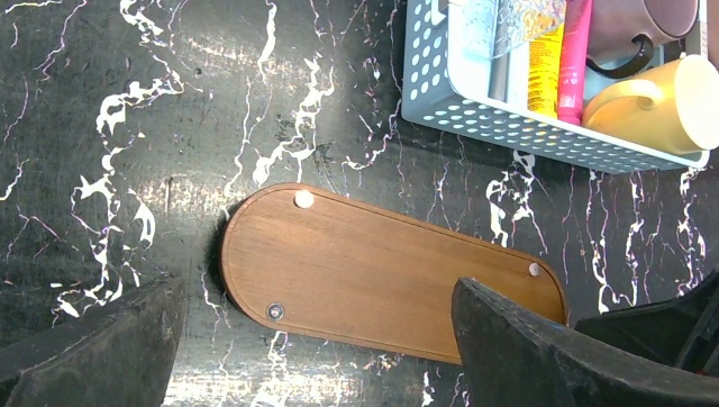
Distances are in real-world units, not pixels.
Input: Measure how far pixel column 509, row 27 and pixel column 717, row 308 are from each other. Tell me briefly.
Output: Roughly 28.1cm in a straight line.
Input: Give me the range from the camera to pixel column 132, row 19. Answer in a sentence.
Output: Its depth is about 32.2cm.
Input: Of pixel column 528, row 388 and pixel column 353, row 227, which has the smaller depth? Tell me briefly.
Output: Should be pixel column 528, row 388.
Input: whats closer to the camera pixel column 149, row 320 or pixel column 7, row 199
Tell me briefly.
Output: Closer: pixel column 149, row 320
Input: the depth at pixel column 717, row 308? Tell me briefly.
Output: 32.1cm from the camera.
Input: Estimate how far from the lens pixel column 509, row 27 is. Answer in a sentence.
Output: That's 45.8cm.
